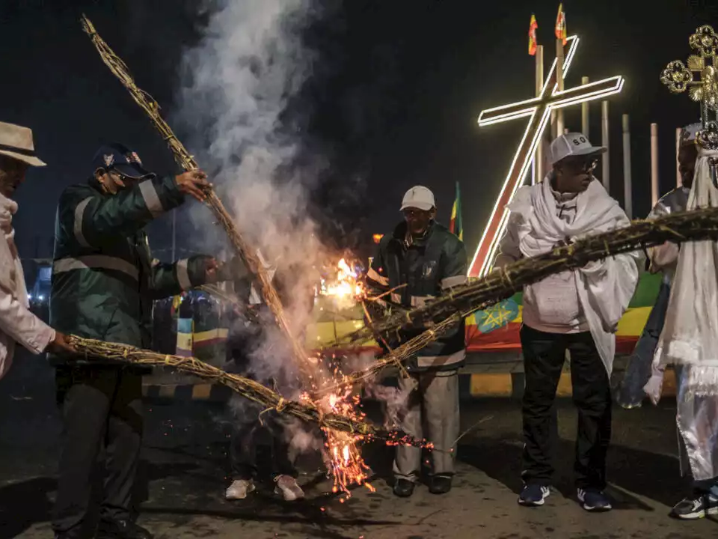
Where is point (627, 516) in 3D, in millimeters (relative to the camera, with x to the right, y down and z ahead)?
(1804, 1657, 4489)

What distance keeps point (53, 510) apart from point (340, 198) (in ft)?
11.6

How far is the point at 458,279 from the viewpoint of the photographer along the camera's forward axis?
5.18m

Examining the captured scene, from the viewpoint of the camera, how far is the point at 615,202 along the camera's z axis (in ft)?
15.6

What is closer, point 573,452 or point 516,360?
point 573,452

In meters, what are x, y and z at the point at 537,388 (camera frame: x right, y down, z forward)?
(1.29, 0.86, 4.80)

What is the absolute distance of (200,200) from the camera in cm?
392

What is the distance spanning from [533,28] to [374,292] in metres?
12.7

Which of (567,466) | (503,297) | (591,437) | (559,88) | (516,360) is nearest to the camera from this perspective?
(503,297)

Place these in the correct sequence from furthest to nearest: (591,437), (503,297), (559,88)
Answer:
(559,88) → (591,437) → (503,297)

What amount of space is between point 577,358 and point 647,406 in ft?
16.1

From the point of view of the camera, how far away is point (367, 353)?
618cm

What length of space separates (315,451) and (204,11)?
3.96 meters

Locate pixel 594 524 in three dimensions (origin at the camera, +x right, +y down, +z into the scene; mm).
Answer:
(1531, 1656, 4333)

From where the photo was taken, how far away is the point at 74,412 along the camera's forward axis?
3809mm

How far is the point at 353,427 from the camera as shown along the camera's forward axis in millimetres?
3773

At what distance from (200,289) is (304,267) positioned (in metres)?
0.89

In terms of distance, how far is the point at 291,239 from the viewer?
212 inches

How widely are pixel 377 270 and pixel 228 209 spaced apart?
1.41m

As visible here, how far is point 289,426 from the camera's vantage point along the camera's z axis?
16.8 feet

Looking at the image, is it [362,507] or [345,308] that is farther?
[345,308]

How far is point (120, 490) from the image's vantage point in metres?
3.99

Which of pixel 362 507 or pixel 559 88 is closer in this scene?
pixel 362 507
